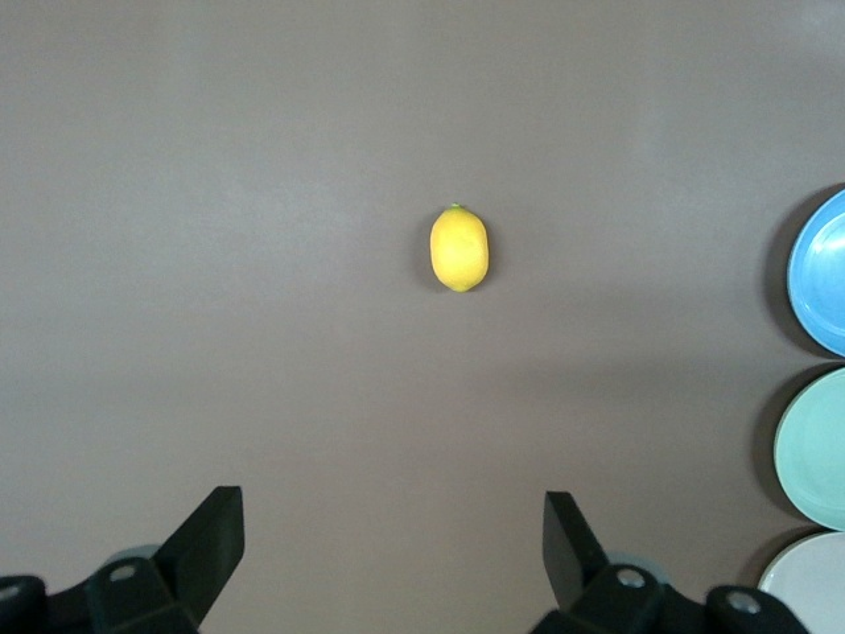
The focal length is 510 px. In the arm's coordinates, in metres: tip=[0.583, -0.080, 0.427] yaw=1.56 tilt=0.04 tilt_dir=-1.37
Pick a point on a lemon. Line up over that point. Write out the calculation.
Lemon: pixel (458, 234)
Spot straight below the gripper: (432, 340)
Gap right in the image ≈ 0.030 m
Gap up in the image ≈ 0.116 m
Image right, in the arm's axes = (cos(yaw), sin(yaw)) = (cos(1.56), sin(1.56)) = (0.011, 1.000)
Image up, in the arm's axes = (-sin(yaw), cos(yaw)) = (-1.000, 0.011)
Move = gap right × image right + gap up × image up = 0.030 × (0.011, 1.000) + 0.116 × (-1.000, 0.011) = (-0.116, 0.031) m
New position = tip + move = (0.583, -0.080) + (-0.116, 0.031) = (0.467, -0.049) m
Length of the move = √((-0.116)² + 0.031²) = 0.120 m
Lined up already (within 0.02 m)? 0.120 ≥ 0.02, so no
